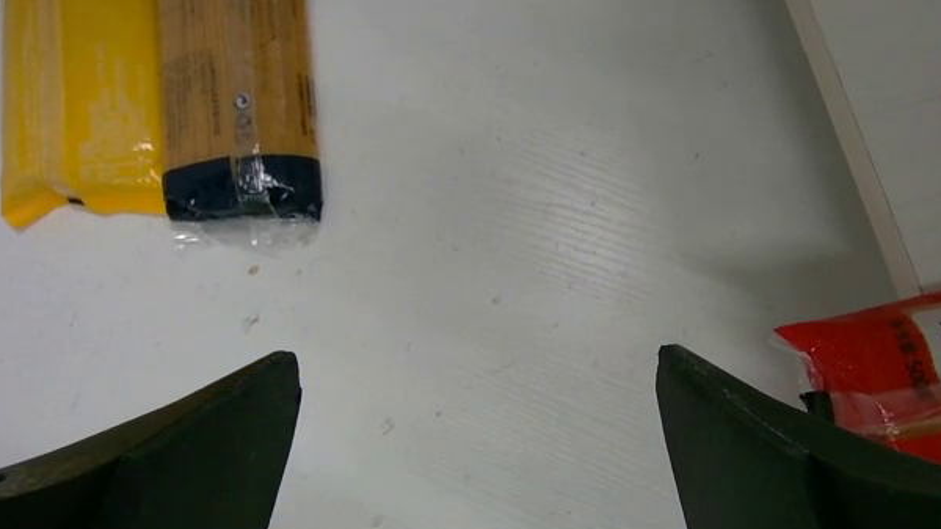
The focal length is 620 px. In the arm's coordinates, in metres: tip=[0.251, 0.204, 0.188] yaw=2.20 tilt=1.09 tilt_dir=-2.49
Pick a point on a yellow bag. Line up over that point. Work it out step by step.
Yellow bag: pixel (82, 63)
Spot straight below the gripper: (504, 390)
Gap right in the picture ~ -0.220 m
Gap up in the picture ~ 0.170 m
Picture right, in the arm's axes = (cos(yaw), sin(yaw)) = (cos(2.20), sin(2.20)) = (-0.589, 0.808)
Picture up, in the arm's axes = (-sin(yaw), cos(yaw)) = (-0.808, -0.589)
Move = gap right * picture right + gap up * picture up = -0.220 * (-0.589, 0.808) + 0.170 * (-0.808, -0.589) = (-0.008, -0.278) m
Goal = tip + move = (0.251, 0.204) + (-0.008, -0.278) = (0.243, -0.074) m
Distance to move = sqrt((-0.008)**2 + (-0.278)**2) = 0.278 m
Already lined up (within 0.02 m)? 0.278 >= 0.02, so no
